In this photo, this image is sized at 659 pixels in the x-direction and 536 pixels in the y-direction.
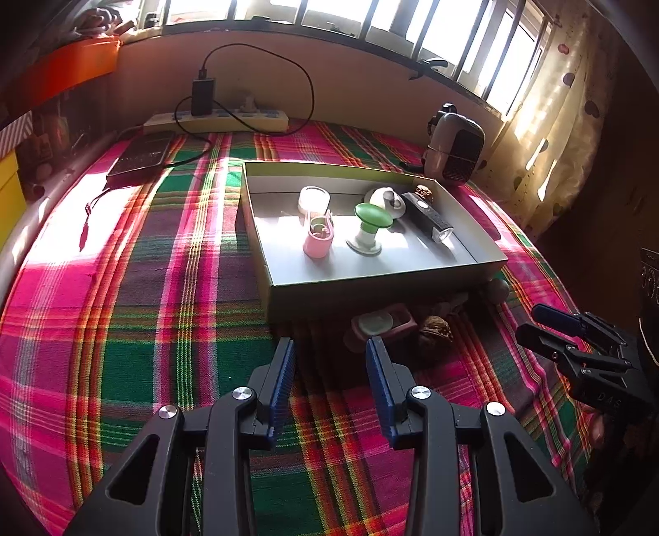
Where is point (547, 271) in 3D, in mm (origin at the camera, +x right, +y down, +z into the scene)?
(384, -15, 327)

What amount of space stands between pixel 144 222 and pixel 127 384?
14.4 centimetres

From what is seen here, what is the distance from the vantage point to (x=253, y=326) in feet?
0.479

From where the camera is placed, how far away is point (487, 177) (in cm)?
69.3

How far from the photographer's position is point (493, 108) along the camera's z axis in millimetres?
526

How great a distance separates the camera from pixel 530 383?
164 mm

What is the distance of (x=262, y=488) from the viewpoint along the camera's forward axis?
8.8cm

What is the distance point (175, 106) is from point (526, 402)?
27.18 inches

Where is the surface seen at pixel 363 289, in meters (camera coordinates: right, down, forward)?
(0.020, 0.006, 0.151)

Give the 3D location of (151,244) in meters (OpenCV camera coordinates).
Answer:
(-0.141, -0.028, 0.164)

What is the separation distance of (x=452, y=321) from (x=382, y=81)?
544 millimetres

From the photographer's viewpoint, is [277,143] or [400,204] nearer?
[400,204]

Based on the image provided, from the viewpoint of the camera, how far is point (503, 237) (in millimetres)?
346

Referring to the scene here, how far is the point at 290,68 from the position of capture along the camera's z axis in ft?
1.240

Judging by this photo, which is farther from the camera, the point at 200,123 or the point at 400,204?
the point at 200,123

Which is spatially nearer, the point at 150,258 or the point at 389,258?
the point at 150,258

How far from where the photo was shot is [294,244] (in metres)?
0.198

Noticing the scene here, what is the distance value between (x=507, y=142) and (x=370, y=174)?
27.85 inches

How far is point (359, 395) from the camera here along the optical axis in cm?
13.4

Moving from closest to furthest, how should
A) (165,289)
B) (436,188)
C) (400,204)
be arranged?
(165,289)
(400,204)
(436,188)

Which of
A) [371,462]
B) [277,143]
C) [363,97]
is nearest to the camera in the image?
[371,462]

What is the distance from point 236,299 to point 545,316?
26.0cm

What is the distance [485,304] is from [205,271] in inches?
9.78
